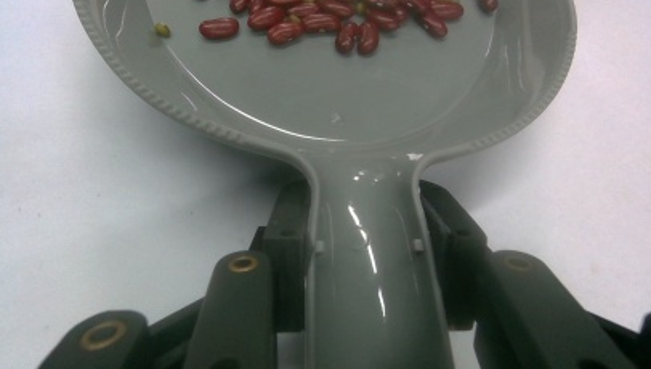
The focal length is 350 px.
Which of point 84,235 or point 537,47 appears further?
point 537,47

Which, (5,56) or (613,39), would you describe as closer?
(5,56)

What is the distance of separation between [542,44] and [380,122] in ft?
0.235

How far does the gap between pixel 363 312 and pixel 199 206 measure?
0.229 ft

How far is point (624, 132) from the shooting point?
157mm

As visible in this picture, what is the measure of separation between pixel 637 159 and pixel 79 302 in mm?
220

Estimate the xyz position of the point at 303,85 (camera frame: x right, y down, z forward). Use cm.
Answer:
(-0.8, -3.6, 12.8)

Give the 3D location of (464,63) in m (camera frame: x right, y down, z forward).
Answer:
(0.060, -0.052, 0.148)

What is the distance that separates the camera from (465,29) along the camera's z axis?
15.8 cm

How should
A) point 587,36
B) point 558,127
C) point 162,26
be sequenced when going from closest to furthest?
point 162,26, point 558,127, point 587,36

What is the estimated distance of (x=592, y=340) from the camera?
0.160 feet

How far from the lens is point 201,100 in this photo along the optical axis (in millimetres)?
114

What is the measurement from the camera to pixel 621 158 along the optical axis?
150 millimetres

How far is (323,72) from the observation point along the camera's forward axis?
0.133 metres

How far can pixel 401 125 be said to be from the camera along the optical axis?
12.5 cm

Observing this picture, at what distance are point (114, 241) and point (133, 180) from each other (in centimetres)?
2.1

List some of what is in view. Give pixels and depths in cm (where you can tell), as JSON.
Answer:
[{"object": "beans", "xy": [339, 18], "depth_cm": 14.9}, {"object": "handle", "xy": [371, 259]}]

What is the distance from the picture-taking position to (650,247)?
0.437 ft
